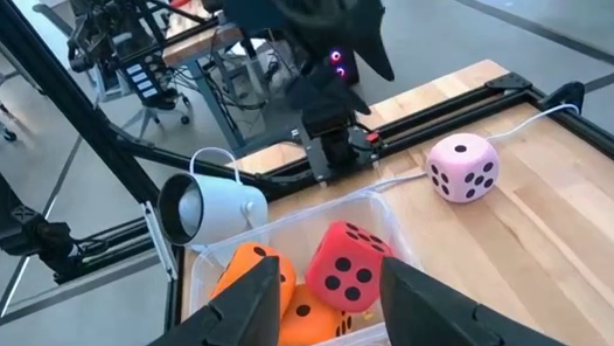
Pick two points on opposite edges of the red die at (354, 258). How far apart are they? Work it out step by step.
Real size ≈ 9.6 cm
Opposite edges: (331, 306), (368, 231)
Size in the image = sqrt((368 - 331)^2 + (306 - 231)^2) = 84 px
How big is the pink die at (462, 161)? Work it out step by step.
Real size ≈ 10.5 cm
Opposite edges: (453, 134), (475, 199)
Size in the image = sqrt((475 - 453)^2 + (199 - 134)^2) = 69 px
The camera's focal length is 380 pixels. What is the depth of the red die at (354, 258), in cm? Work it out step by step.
Distance = focal length * real size / size in the image = 380 * 9.6 / 84 = 43.4 cm
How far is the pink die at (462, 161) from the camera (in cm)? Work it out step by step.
Distance = focal length * real size / size in the image = 380 * 10.5 / 69 = 57.8 cm
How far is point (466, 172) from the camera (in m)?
0.553
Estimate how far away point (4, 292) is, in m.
2.330
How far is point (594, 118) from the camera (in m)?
1.722
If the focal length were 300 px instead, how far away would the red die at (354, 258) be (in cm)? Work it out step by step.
Distance = focal length * real size / size in the image = 300 * 9.6 / 84 = 34.3 cm
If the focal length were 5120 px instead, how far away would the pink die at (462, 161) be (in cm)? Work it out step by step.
Distance = focal length * real size / size in the image = 5120 * 10.5 / 69 = 779.1 cm
